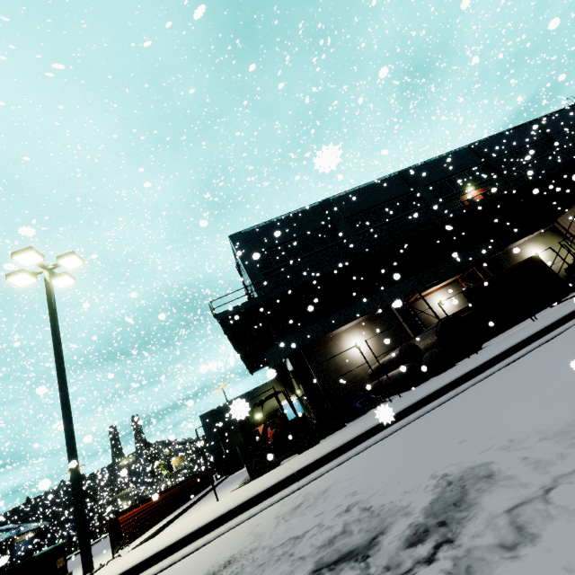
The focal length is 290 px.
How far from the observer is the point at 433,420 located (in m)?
5.20

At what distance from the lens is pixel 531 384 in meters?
4.18

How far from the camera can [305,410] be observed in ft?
79.6

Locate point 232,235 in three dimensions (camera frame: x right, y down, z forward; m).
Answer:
(-4.30, -4.02, 22.39)

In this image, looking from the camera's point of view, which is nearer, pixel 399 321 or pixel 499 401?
pixel 499 401

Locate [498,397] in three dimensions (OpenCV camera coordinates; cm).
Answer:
(326, 170, 445)

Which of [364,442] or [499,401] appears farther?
[364,442]

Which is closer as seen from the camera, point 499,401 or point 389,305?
point 499,401

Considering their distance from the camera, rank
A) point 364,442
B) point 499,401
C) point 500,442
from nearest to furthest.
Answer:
point 500,442, point 499,401, point 364,442

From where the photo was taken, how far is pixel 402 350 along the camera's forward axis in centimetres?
1288

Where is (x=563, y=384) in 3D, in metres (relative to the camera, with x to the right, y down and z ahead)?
(3.34, 1.18, 3.48)

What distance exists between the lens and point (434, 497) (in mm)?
2488

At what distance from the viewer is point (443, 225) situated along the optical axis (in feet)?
68.6

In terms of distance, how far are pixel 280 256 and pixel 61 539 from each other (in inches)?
2239

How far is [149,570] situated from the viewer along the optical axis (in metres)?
5.13

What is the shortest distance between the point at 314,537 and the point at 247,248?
20.0 m

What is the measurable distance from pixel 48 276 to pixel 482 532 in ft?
45.6

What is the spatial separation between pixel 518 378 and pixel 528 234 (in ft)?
72.0

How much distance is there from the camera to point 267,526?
424cm

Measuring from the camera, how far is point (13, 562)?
44062mm

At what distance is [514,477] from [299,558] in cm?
202

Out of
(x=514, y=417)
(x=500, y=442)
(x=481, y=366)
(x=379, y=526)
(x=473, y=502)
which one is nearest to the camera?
(x=473, y=502)

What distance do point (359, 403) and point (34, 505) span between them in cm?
6423
